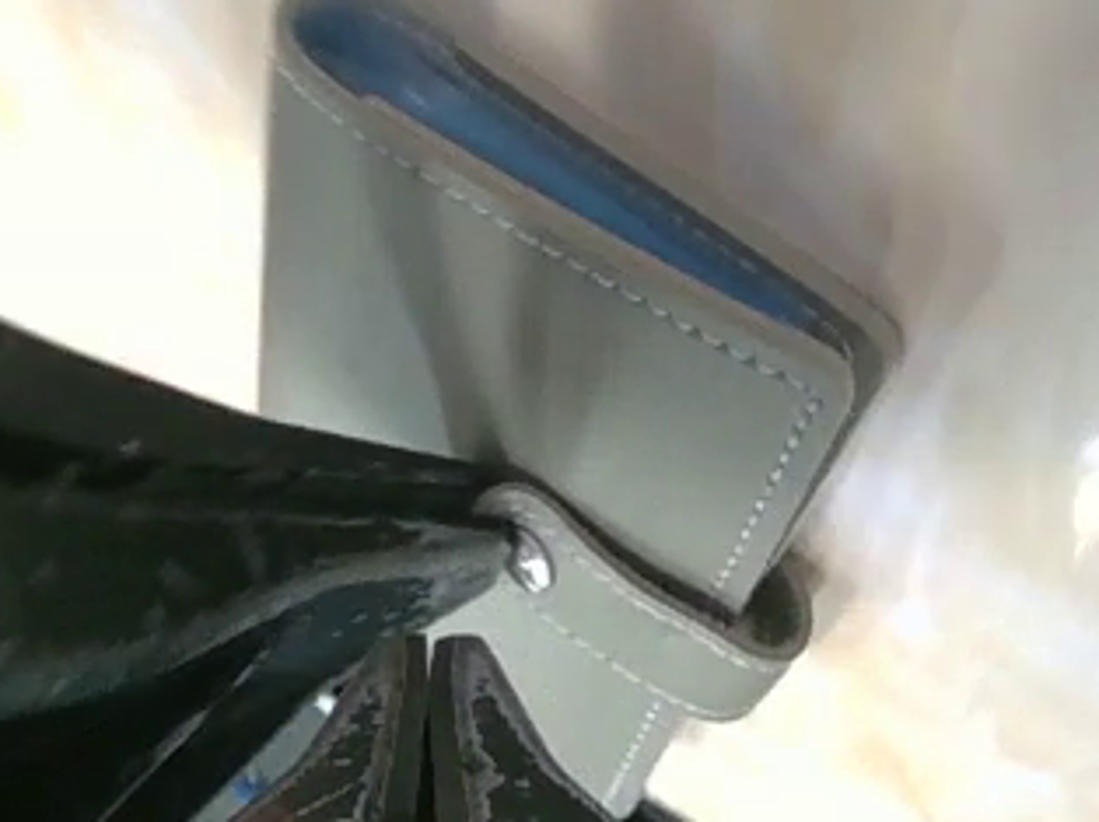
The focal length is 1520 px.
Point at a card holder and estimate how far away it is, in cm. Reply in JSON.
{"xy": [540, 320], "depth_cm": 16.4}
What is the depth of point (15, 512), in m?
0.116
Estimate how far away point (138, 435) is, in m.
0.140
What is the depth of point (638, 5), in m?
0.147
